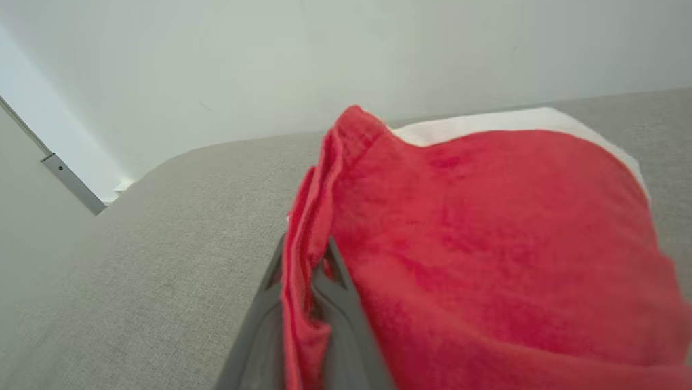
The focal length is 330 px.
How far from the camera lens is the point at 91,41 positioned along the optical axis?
69.8 centimetres

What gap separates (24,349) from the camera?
258 millimetres

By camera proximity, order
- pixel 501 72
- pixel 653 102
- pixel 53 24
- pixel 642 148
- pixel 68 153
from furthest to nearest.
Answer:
pixel 68 153 > pixel 53 24 > pixel 501 72 > pixel 653 102 > pixel 642 148

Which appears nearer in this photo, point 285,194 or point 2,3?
point 285,194

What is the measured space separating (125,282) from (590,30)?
546mm

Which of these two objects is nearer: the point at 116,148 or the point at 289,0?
the point at 289,0

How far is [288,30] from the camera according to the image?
20.38 inches

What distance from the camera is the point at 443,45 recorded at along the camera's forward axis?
454 millimetres

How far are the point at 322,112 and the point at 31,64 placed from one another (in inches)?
34.88

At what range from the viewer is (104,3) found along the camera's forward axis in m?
0.615

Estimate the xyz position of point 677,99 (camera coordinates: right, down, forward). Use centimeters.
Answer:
(26.3, -7.6, 27.7)

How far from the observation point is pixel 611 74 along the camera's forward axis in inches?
16.09

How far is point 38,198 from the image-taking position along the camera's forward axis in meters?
0.845

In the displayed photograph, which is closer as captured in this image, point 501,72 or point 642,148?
point 642,148

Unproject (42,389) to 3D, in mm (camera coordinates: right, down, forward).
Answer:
(-224, 145, 217)

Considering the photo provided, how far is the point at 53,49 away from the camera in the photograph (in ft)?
2.515

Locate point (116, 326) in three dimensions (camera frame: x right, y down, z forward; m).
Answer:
(-0.176, 0.101, 0.237)

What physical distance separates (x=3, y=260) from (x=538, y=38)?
119.2 centimetres

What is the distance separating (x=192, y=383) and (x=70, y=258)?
0.293 m

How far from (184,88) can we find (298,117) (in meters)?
0.273

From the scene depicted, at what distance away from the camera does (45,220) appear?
0.858 metres

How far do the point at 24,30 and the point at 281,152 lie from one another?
3.011 ft

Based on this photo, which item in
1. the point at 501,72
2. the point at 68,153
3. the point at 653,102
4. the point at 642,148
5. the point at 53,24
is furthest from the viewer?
the point at 68,153
